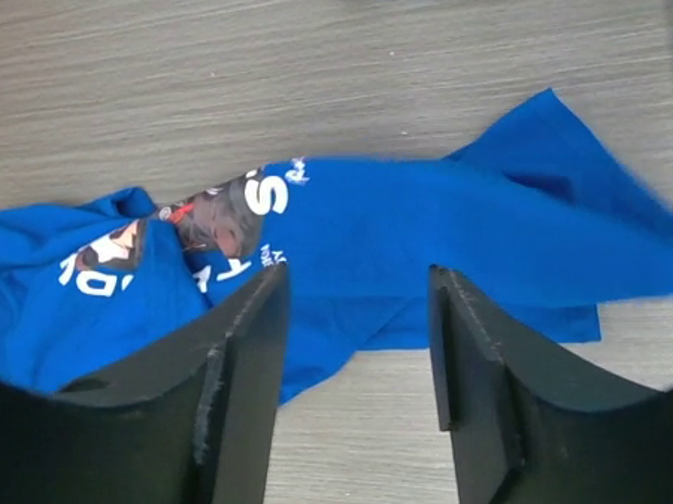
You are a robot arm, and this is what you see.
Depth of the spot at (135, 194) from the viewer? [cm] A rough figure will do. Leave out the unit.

50

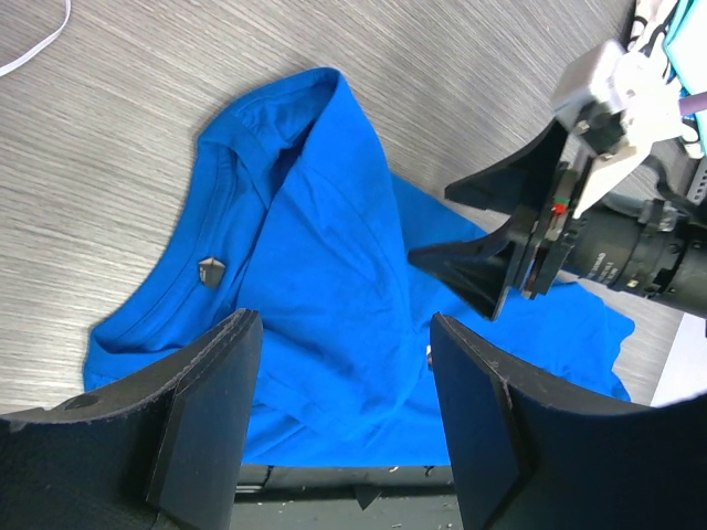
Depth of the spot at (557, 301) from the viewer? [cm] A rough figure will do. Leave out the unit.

47

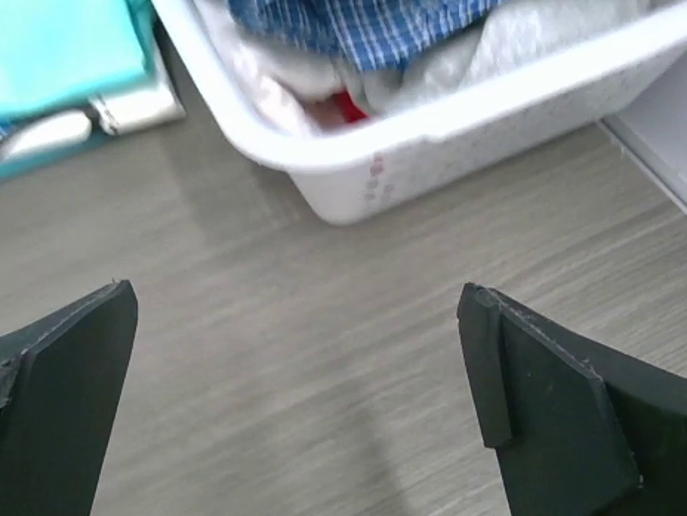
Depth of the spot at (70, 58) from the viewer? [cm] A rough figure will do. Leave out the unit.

31

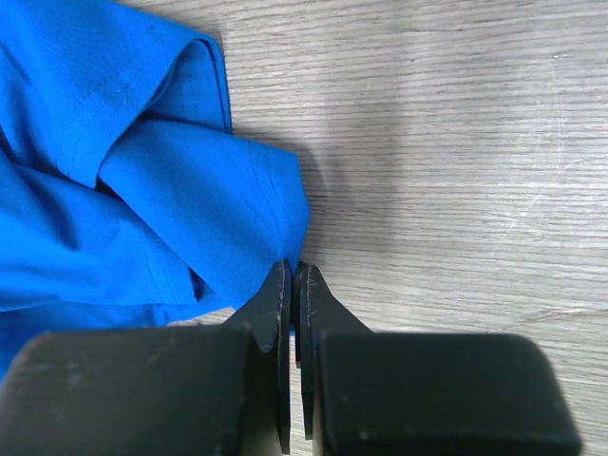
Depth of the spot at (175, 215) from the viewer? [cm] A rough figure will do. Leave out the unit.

15

